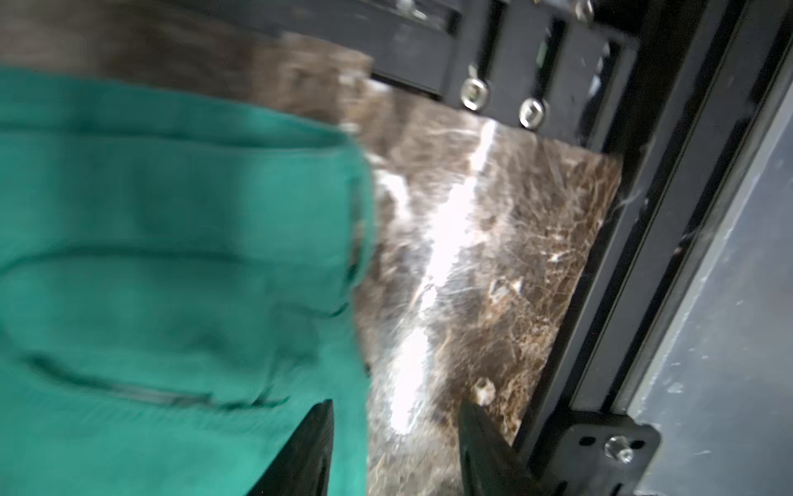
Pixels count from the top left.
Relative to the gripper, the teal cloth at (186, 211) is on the left.
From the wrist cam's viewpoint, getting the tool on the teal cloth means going up.
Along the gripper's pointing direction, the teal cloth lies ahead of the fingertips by 3.0 cm.
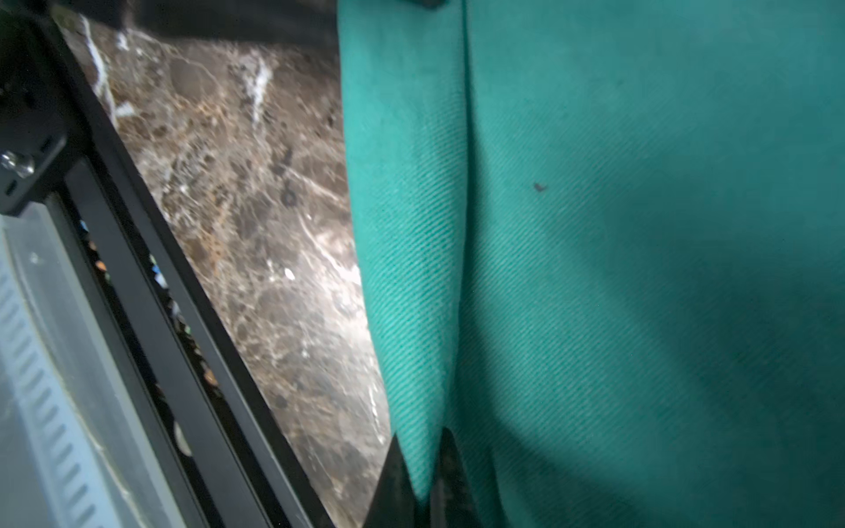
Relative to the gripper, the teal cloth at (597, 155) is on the right.
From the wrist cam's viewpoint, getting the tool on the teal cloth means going up.
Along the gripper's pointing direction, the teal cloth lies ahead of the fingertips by 3.4 cm.
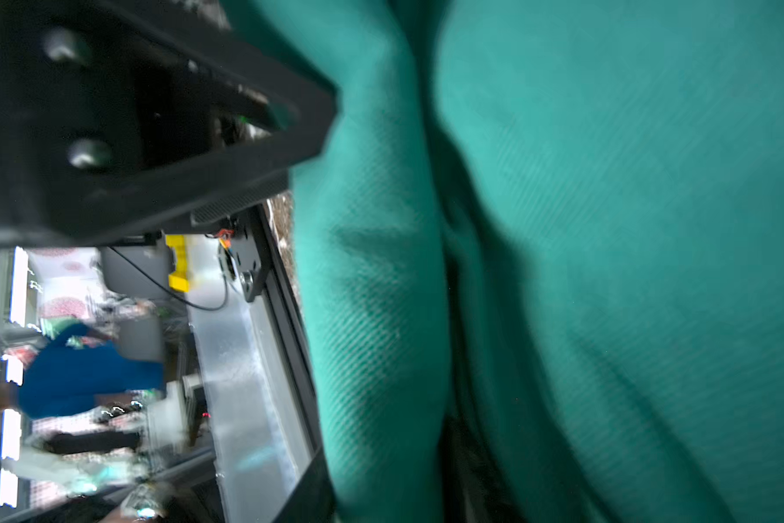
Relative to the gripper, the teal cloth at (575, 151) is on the right.
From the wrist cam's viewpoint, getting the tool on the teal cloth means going up.
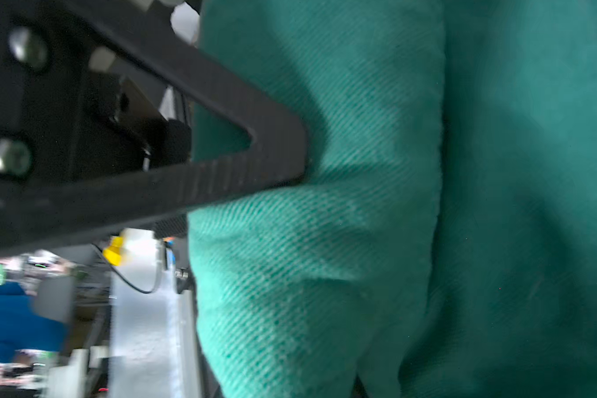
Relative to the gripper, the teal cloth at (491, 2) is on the right.
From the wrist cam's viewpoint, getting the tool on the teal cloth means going up.
